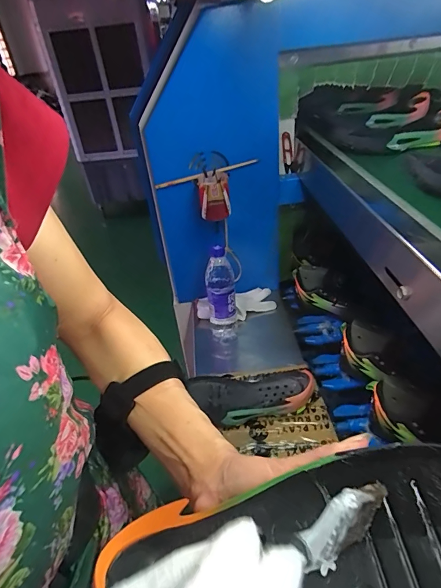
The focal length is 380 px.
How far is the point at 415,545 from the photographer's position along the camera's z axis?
0.621 ft

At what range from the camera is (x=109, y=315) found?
38.5 centimetres

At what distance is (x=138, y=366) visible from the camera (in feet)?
1.201

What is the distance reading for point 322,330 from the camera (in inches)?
36.45

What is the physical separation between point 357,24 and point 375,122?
0.624 ft

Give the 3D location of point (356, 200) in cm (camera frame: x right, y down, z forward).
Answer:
(20.0, -13.7, 55.4)

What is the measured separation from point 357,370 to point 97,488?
574mm

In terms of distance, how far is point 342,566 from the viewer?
19.7 cm

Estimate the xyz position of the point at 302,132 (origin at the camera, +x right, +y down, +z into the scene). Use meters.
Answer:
(0.194, -0.381, 0.892)

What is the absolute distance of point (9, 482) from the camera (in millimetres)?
191

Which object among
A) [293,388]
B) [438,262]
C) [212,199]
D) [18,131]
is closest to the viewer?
[18,131]

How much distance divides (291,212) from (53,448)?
82.3 cm

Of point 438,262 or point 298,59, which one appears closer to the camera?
point 438,262

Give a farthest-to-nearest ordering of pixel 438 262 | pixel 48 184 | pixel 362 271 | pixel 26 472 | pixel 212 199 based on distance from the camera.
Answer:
pixel 362 271 > pixel 212 199 > pixel 438 262 > pixel 48 184 > pixel 26 472

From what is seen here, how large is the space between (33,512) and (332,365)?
699mm

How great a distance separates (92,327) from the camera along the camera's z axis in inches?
15.06

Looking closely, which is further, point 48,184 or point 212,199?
point 212,199

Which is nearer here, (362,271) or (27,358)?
(27,358)

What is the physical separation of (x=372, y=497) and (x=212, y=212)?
0.692 meters

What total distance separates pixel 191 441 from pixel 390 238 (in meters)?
0.335

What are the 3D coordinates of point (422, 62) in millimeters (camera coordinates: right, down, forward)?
(427, -491, 799)

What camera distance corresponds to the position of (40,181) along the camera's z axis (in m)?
0.267

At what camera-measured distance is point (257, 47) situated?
29.83 inches
